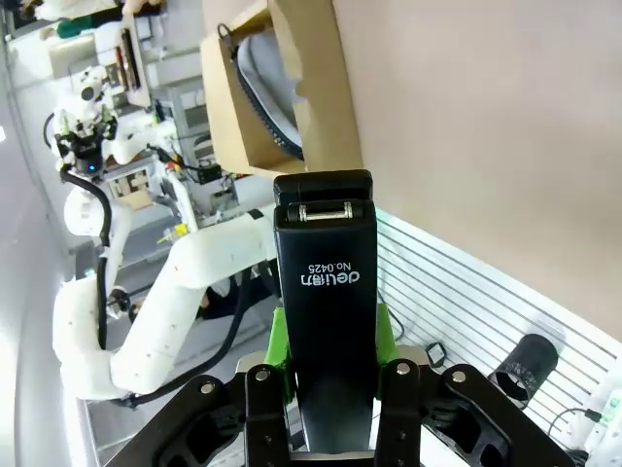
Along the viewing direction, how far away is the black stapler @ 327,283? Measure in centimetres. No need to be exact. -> 10
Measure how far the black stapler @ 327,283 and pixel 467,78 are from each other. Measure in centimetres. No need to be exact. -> 27
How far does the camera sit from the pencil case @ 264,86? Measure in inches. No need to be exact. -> 17
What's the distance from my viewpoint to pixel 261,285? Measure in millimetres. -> 3104
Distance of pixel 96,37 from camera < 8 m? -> Yes
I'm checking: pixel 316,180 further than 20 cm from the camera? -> No
